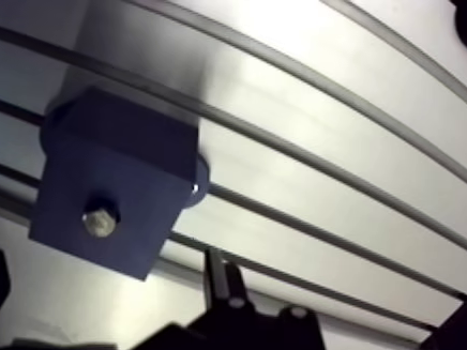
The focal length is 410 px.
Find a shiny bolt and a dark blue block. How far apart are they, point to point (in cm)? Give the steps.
Shiny bolt: pixel (100, 221), depth ≈ 20.7 cm
Dark blue block: pixel (119, 149), depth ≈ 19.7 cm
Offset in the image plane ≈ 3.7 cm
Depth offset = 20.7 - 19.7 = 1.0 cm
Total distance = √(offset in the image plane² + depth offset²) = √(3.7² + 1.0²) = 3.8 cm
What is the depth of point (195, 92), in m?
0.244
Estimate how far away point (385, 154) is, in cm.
25.7
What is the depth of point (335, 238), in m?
0.309
